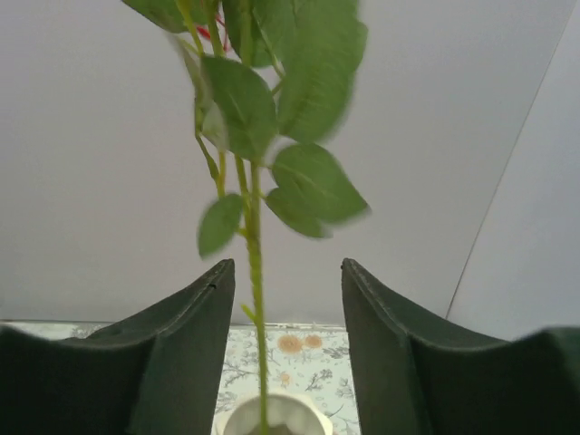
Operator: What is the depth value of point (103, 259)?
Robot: 544 mm.
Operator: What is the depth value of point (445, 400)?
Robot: 55 mm.
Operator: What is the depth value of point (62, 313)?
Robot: 578 mm.
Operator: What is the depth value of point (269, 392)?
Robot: 228 mm.
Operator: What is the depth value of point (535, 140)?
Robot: 475 mm.
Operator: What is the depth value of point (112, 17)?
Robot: 407 mm.
